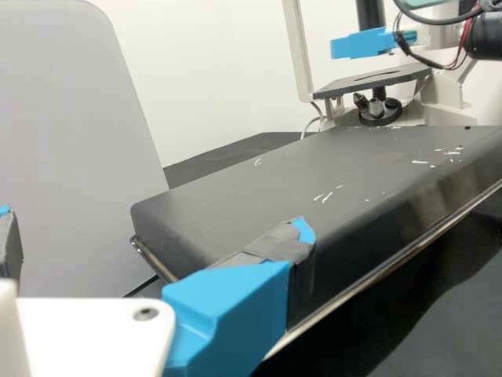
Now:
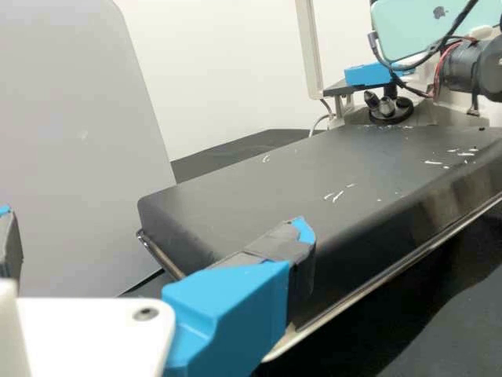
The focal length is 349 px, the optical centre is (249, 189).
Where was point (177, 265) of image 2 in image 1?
[171, 271]
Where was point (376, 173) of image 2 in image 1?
[365, 173]
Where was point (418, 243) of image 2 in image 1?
[407, 242]
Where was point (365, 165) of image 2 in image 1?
[355, 166]
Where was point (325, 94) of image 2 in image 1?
[315, 97]
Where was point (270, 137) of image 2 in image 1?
[262, 140]
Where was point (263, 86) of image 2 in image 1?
[254, 90]
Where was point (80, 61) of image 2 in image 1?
[70, 70]
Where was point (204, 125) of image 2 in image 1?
[196, 129]
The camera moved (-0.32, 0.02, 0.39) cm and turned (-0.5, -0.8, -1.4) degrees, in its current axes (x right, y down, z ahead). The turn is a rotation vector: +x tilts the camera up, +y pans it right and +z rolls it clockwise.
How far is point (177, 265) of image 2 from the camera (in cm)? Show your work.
Same point in image 1: (171, 271)
Lens distortion: small
Corrected for the turn = (171, 271) rotated by (0.5, 0.8, 1.4) degrees = (174, 266)
Disparity in x = 174 - 177 = -3 px, too small to triangulate
Depth by eye ≈ 32.5 cm
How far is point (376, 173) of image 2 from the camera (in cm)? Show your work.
Same point in image 1: (365, 173)
Lens distortion: small
Corrected for the turn = (365, 173) rotated by (0.5, 0.8, 1.4) degrees = (371, 173)
Disparity in x = 371 - 376 = -5 px, too small to triangulate
Depth by eye ≈ 33.6 cm
